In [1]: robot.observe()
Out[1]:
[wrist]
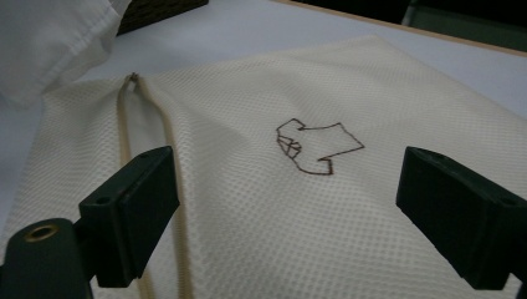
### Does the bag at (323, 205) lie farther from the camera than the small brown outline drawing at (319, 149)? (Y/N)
N

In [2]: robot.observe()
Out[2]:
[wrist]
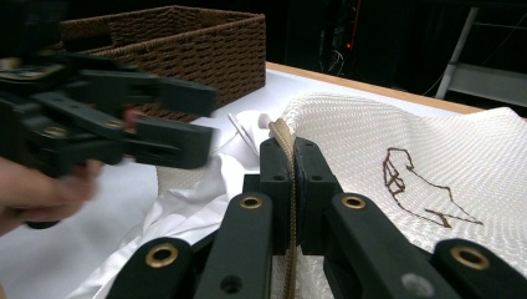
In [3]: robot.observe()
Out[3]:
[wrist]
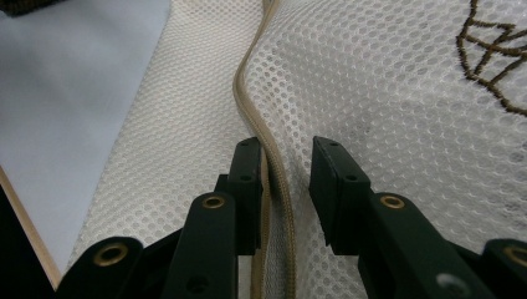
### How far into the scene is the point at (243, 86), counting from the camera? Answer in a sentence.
The camera sees the point at (243, 86) at a depth of 13.3 cm.

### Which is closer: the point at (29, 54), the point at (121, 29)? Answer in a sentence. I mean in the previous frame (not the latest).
Between the point at (29, 54) and the point at (121, 29), the one closer to the camera is the point at (29, 54).

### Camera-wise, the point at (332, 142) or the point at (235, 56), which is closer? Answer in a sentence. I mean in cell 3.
Between the point at (332, 142) and the point at (235, 56), the one more in the foreground is the point at (332, 142).

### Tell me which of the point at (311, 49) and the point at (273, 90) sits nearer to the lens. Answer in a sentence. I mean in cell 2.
Between the point at (273, 90) and the point at (311, 49), the nearer to the camera turns out to be the point at (273, 90).

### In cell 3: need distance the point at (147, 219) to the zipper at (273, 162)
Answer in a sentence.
The Euclidean distance from the point at (147, 219) to the zipper at (273, 162) measures 5.3 cm.

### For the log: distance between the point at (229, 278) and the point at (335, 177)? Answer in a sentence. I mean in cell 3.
Between the point at (229, 278) and the point at (335, 177), the distance is 4.0 cm.

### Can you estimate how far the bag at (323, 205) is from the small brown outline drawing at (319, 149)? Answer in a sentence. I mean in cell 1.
The small brown outline drawing at (319, 149) and the bag at (323, 205) are 5.0 cm apart.

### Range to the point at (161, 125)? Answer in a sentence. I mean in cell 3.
The point at (161, 125) sits 14.0 cm from the camera.

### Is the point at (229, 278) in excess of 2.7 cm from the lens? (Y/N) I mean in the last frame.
Y

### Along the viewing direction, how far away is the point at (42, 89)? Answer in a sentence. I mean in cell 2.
The camera sees the point at (42, 89) at a depth of 13.3 cm.

